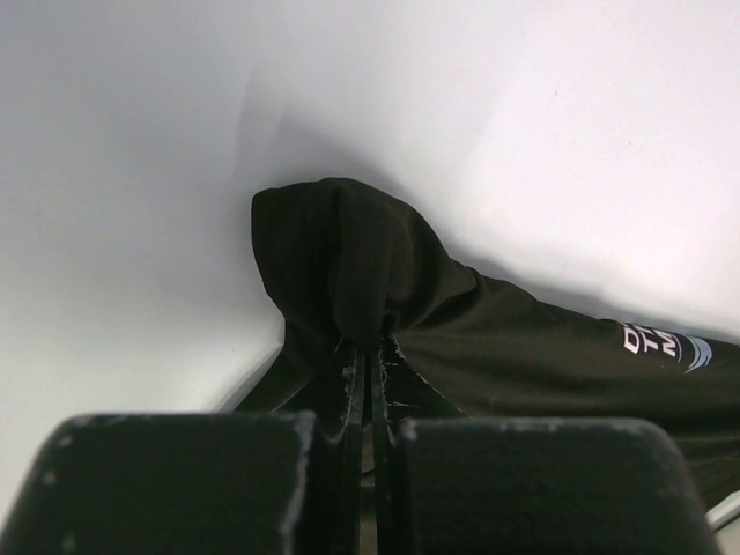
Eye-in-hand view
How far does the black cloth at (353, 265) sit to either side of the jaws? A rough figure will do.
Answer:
4 millimetres left
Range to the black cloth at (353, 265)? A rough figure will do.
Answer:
121 millimetres
